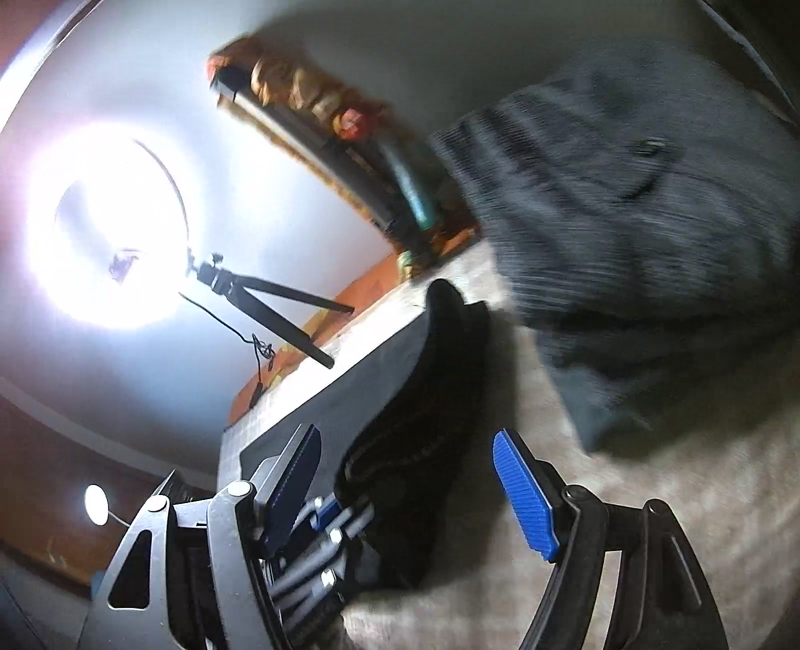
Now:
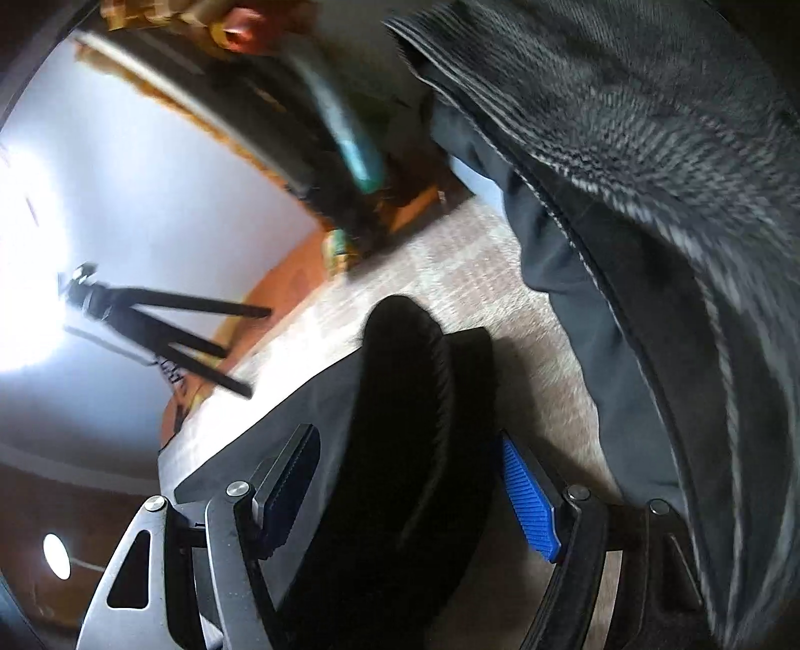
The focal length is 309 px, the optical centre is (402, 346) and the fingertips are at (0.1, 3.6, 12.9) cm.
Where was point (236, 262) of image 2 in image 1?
[331, 272]
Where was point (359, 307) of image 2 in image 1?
[417, 300]
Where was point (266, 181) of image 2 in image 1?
[359, 217]
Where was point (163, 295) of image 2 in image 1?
[277, 285]
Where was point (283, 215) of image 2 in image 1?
[368, 242]
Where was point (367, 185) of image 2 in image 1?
[425, 224]
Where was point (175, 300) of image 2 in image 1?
[286, 290]
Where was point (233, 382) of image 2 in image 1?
[321, 354]
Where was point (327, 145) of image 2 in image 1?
[400, 197]
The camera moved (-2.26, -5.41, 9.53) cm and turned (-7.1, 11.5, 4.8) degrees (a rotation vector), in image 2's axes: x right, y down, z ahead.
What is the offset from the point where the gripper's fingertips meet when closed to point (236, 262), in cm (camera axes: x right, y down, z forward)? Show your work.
Match in image 1: (331, 272)
Lens distortion: too large to triangulate
Depth by eye ≈ 26.2 cm
Right of the camera ≈ -16.2 cm
Down from the camera ≈ -8.2 cm
Offset = (right, down, depth) − fingertips = (-16.2, -8.2, 26.2) − (0.1, 3.6, 12.9) = (-16.3, -11.8, 13.3) cm
Between the fingers? no
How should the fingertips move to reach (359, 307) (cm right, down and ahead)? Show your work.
Match in image 1: (417, 300)
Lens distortion: small
Without the rotation = (417, 300) rotated by (7.1, -11.5, -4.8) degrees = (348, 261)
Disparity in y = 261 − 307 = -46 px
Pixels from centre = 261 − 346 = -85 px
Depth = (focal length × move down − pixels from centre × move ahead) ÷ disparity = (309 × (-5.41) − (-85) × 9.53) ÷ (-46) = (-1671.69 − (-810.05)) ÷ (-46) = -861.64 ÷ (-46) = 18.7 cm
Right of the camera = (x − centre x) × depth ÷ focal length = (359 − 402) × 18.7 ÷ 309 = -2.6 cm
Down from the camera = (y − centre y) × depth ÷ focal length = (307 − 346) × 18.7 ÷ 309 = -2.4 cm
Offset = (right, down, depth) − fingertips = (-2.6, -2.4, 18.7) − (0.1, 3.6, 12.9) = (-2.7, -6.0, 5.8) cm
Between the fingers? no
